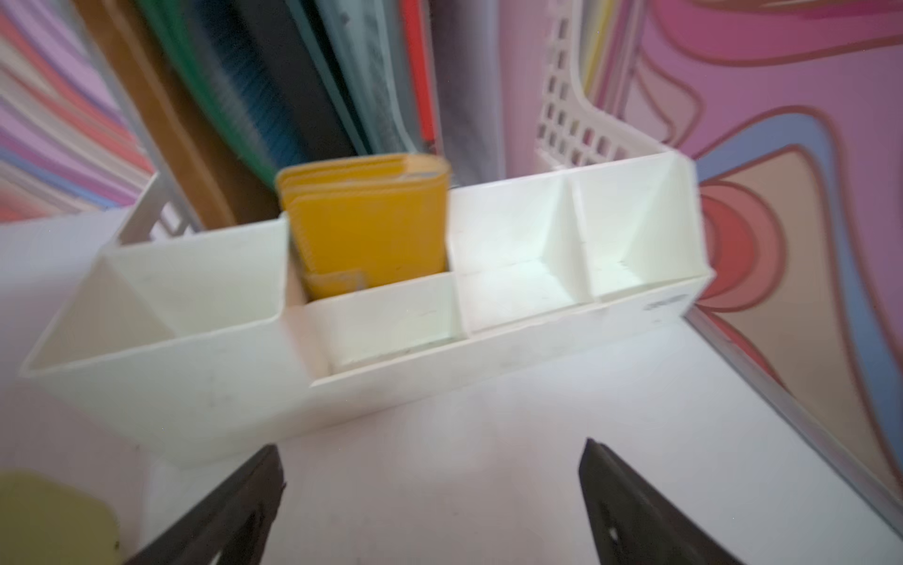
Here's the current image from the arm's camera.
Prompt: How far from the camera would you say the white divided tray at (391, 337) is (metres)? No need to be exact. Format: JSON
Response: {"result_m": 0.19}

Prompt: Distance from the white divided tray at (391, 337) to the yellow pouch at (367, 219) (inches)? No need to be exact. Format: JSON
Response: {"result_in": 3}

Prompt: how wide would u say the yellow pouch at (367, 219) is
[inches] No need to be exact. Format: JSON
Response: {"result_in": 3}

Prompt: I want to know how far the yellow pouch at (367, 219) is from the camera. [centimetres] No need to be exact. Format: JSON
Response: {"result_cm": 14}

